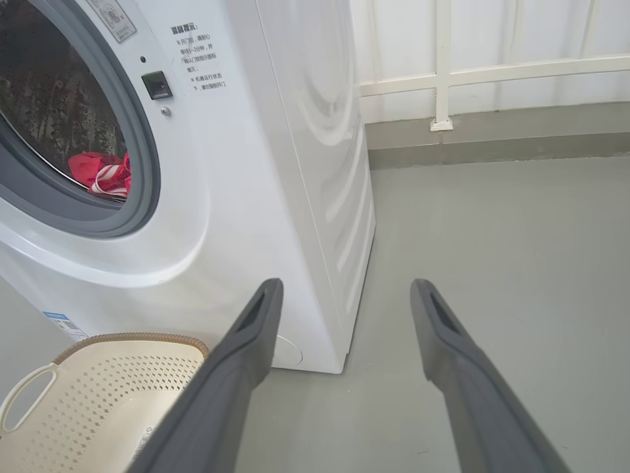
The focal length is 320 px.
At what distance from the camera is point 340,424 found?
0.458 m

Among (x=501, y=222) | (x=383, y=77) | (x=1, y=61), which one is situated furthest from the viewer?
(x=383, y=77)

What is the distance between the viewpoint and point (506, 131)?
930 mm

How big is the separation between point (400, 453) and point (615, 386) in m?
0.308

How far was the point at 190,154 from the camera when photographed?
1.059 ft

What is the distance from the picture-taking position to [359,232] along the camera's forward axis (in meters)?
0.608

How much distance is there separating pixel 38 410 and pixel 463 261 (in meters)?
0.760

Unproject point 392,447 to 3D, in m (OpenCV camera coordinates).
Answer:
(0.103, 0.280, 0.417)

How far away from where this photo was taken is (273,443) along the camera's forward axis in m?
0.462

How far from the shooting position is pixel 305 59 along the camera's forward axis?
1.125 ft

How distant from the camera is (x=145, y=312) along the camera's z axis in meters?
0.519

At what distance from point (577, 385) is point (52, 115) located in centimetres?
89.7

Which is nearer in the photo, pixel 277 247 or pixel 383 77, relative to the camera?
pixel 277 247

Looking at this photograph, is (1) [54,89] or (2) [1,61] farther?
(1) [54,89]

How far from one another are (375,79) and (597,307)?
82.6cm

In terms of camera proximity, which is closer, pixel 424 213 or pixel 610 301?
pixel 610 301

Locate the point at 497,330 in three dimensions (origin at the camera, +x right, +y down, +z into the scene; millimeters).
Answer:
(301, 156, 512)

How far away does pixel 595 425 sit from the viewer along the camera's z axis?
0.373 metres

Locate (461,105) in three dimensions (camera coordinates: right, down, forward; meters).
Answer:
(0.494, -0.445, 1.054)

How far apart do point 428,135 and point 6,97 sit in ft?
3.172

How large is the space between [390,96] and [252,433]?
1.003 metres

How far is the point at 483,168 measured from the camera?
92.7 cm

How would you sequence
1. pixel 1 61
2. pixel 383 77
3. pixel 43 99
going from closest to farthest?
pixel 1 61 < pixel 43 99 < pixel 383 77
